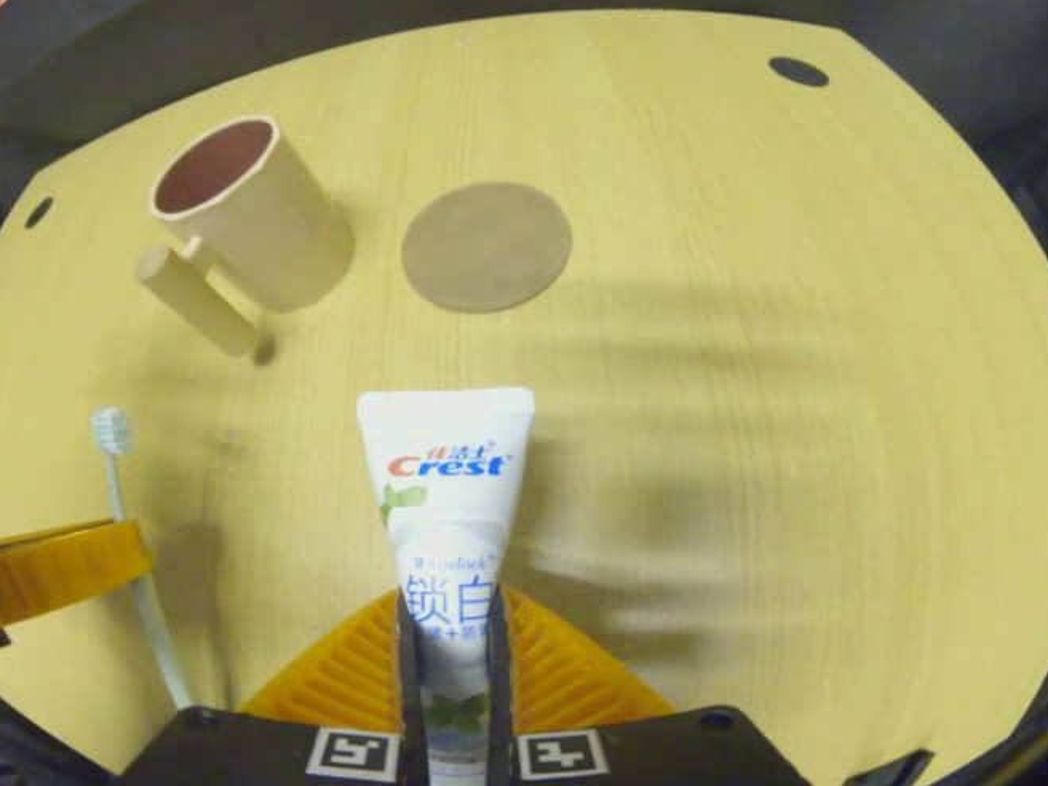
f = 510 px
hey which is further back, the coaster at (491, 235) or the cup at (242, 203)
coaster
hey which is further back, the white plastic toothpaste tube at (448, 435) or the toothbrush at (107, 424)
toothbrush
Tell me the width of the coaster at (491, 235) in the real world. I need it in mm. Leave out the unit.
91
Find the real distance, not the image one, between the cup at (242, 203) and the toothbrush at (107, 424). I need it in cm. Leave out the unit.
11.8
